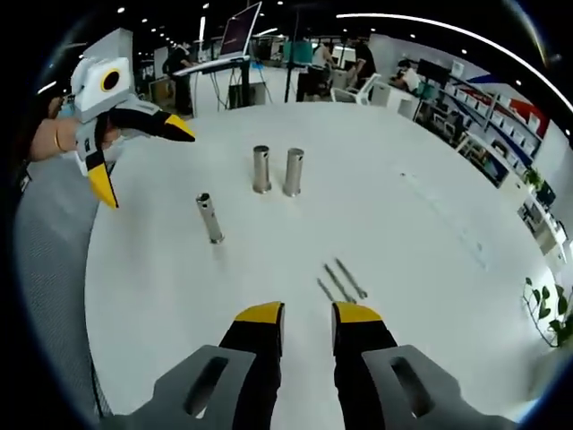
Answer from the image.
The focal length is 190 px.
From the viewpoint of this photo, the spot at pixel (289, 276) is 18.3 centimetres away.
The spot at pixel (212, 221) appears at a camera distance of 17.6 centimetres.
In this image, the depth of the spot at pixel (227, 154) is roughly 31.9 centimetres.
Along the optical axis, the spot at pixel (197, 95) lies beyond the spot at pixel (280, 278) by 123.2 centimetres.
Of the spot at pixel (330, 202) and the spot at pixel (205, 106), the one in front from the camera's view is the spot at pixel (330, 202).
